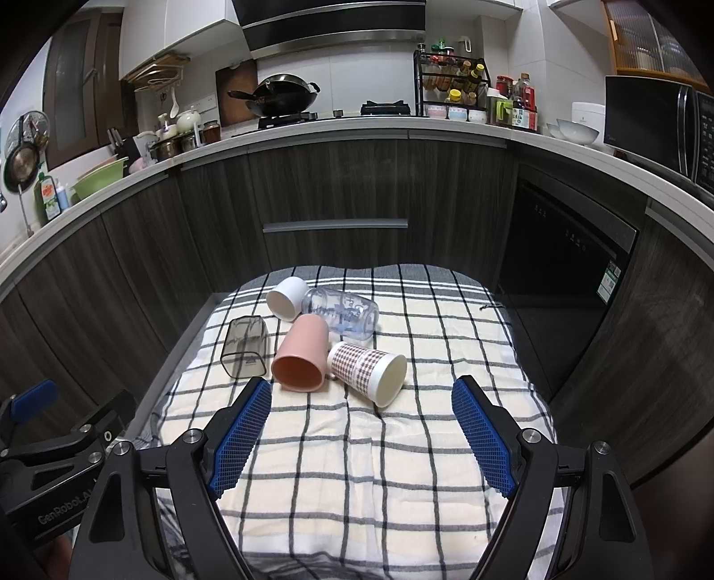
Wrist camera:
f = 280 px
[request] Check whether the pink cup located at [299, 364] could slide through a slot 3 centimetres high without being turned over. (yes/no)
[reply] no
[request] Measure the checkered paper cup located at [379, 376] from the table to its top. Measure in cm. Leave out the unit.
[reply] 6.8
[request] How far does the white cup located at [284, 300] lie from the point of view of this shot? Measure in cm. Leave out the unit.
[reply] 47.5
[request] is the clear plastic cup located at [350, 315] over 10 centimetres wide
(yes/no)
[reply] no
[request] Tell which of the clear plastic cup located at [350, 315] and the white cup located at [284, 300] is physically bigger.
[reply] clear plastic cup
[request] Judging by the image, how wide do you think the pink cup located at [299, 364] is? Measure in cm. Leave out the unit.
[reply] 6.6
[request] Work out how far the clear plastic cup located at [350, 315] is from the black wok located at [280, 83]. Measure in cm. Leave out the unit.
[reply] 103.6
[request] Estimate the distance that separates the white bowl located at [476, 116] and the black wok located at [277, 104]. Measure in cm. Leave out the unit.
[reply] 86.9
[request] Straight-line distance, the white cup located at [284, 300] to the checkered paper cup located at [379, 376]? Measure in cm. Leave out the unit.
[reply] 24.0
